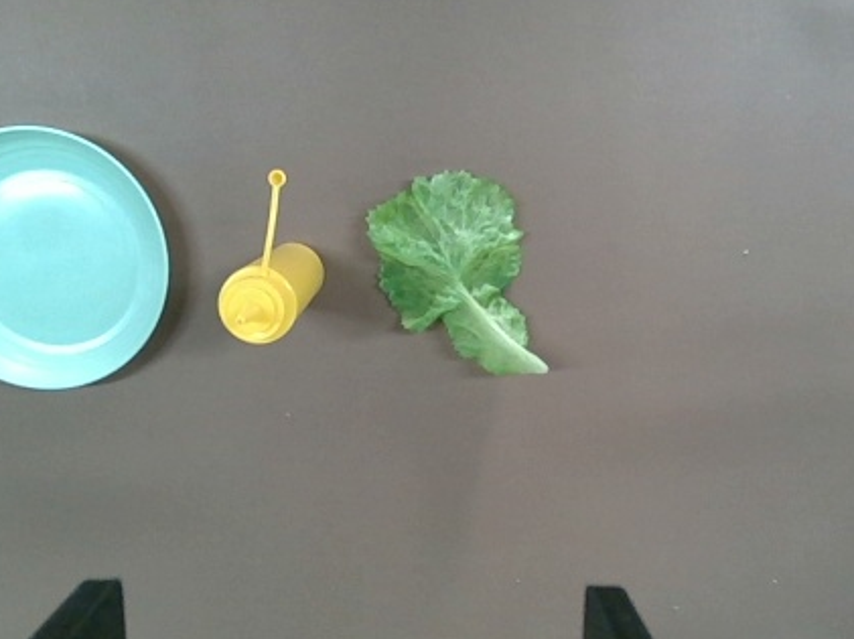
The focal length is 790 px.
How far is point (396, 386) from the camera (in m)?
0.630
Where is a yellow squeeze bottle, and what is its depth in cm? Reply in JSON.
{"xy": [270, 293], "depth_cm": 46.2}
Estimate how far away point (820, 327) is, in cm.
61.7
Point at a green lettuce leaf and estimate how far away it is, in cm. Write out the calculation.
Position in the image: (445, 238)
Edge pixels: (434, 176), (468, 357)
Span in the image = sqrt((468 - 434)^2 + (357 - 176)^2) = 184 px
Real span ≈ 14.0 cm
Distance = focal length * real span / span in the image = 790 * 14.0 / 184 = 60.1 cm
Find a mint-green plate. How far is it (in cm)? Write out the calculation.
Position in the image: (35, 238)
Edge pixels: (37, 126), (37, 388)
Span in the image = 388 - 126 = 262 px
Real span ≈ 20.0 cm
Distance = focal length * real span / span in the image = 790 * 20.0 / 262 = 60.3 cm
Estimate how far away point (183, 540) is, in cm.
65.7
